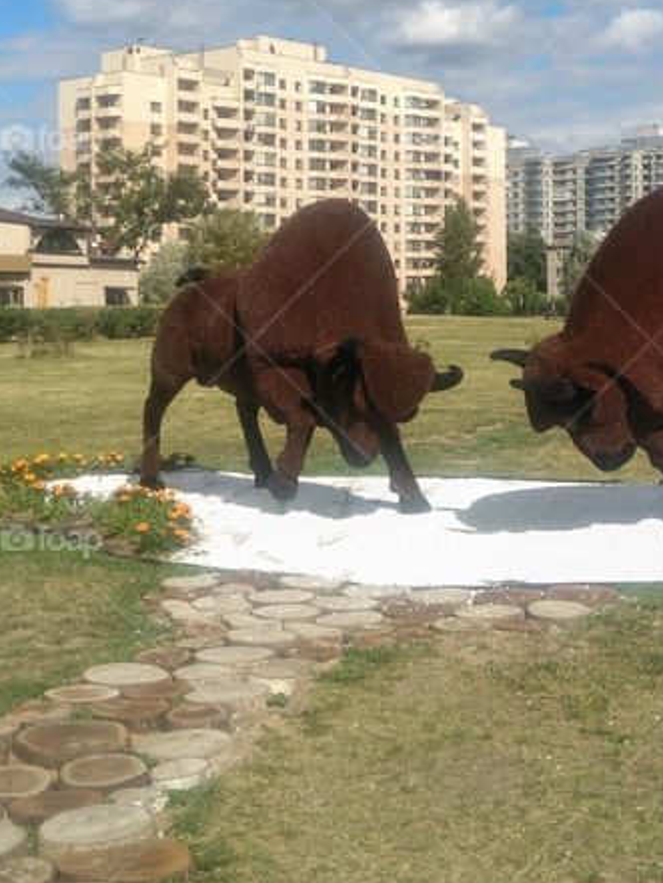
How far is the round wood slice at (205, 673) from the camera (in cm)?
688.3
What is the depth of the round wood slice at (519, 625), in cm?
777.0
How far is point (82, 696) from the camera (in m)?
6.49
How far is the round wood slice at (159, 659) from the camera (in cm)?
715.2
